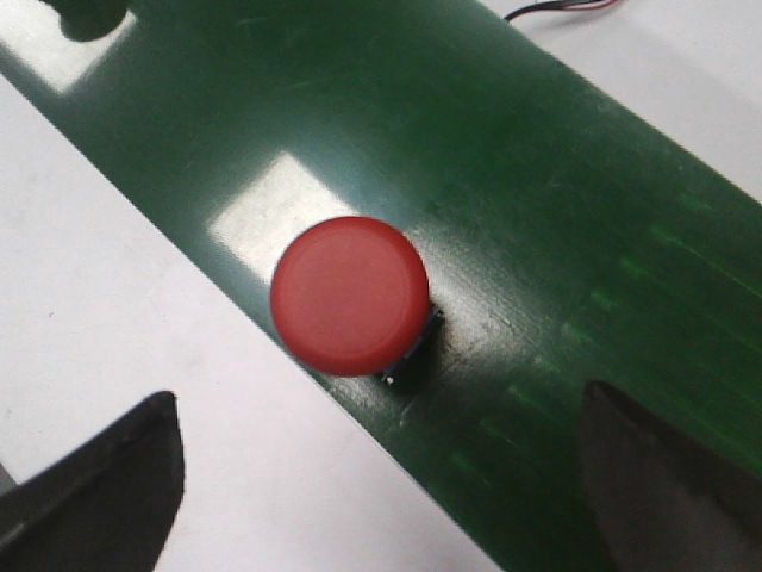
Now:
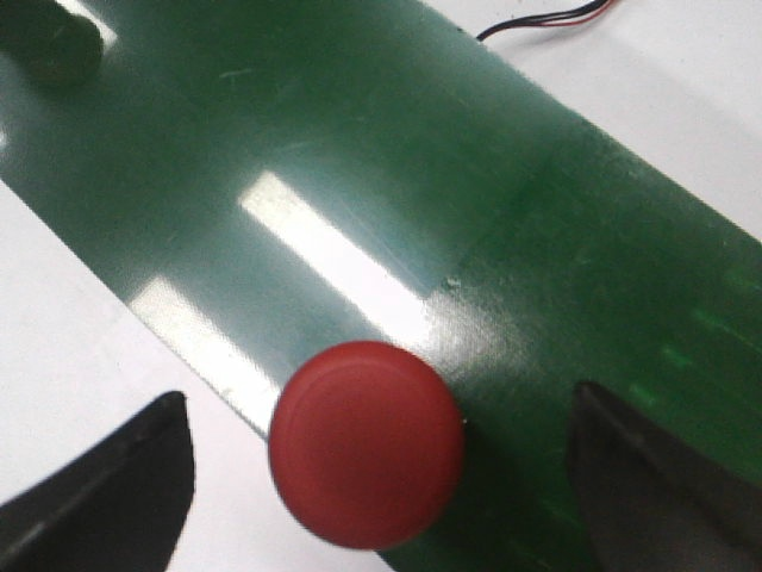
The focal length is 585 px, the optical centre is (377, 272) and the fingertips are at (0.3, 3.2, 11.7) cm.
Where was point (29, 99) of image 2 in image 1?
[68, 43]
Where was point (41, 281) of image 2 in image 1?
[89, 236]
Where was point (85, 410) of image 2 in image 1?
[133, 361]
